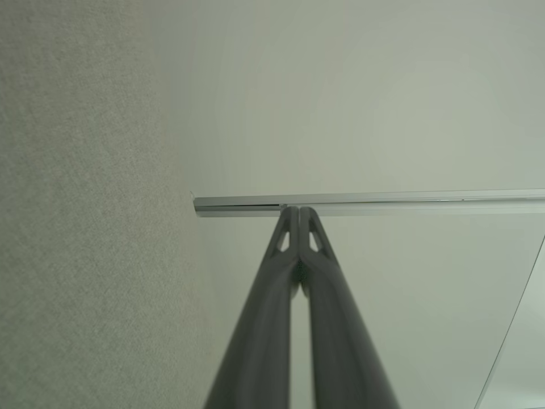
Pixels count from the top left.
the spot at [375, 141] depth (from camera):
64.9 cm.
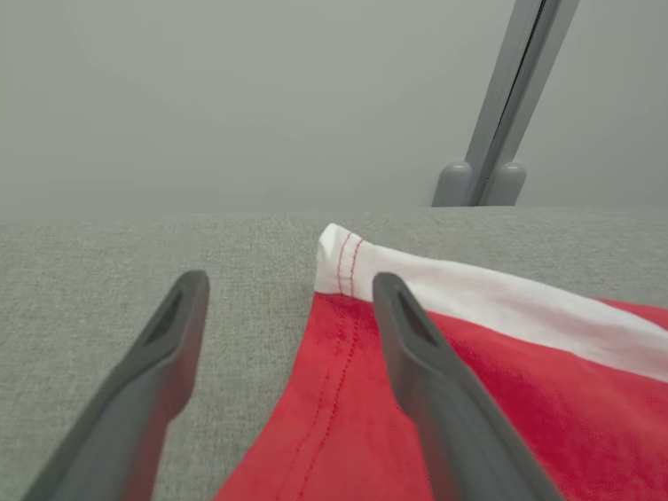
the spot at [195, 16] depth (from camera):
40.8 cm.
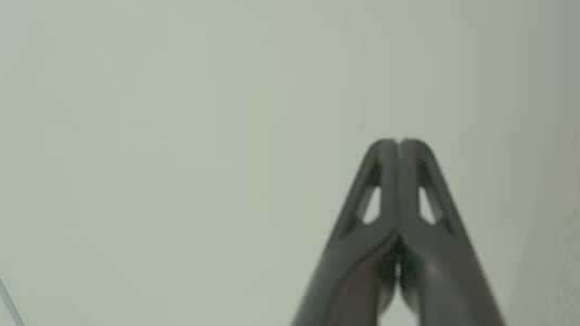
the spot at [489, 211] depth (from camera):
85.5 cm.
